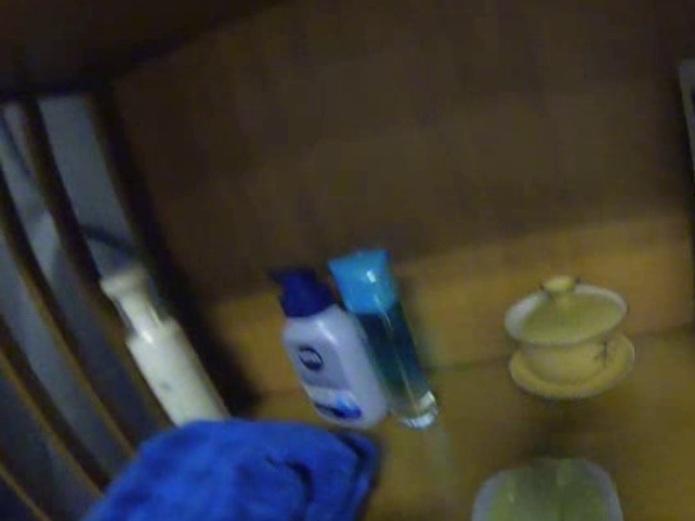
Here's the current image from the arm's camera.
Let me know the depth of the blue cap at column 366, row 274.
About 34.1 centimeters from the camera.
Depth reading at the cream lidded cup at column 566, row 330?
Estimated at 32.6 centimeters.
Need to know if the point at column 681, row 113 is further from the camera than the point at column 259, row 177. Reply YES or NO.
NO
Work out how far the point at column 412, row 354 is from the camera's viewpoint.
Depth: 36.3 centimeters.
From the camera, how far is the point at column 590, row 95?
Around 35.6 centimeters.
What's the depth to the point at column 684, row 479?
Estimated at 23.2 centimeters.
